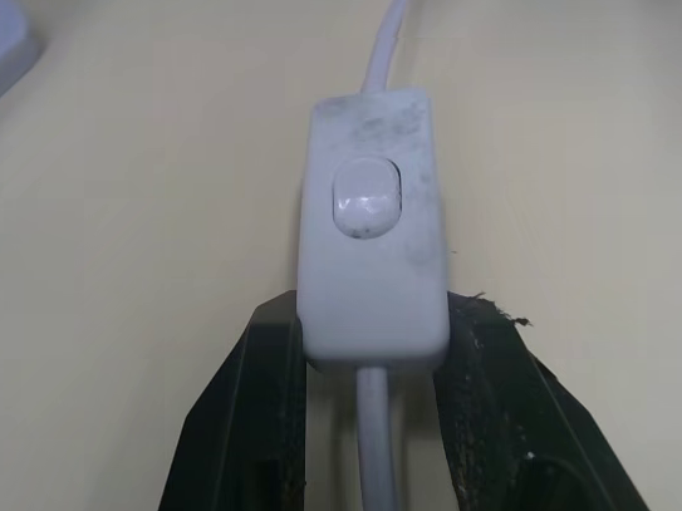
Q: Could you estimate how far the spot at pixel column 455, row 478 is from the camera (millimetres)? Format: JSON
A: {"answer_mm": 84}
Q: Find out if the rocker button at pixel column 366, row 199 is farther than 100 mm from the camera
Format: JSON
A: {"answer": false}
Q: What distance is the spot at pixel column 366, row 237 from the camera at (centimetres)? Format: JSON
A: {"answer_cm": 8}
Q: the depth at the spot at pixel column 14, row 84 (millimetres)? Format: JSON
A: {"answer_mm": 158}
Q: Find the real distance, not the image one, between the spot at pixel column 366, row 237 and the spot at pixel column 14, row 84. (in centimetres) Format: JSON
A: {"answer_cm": 15}
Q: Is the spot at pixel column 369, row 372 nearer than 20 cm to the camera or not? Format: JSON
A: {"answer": true}
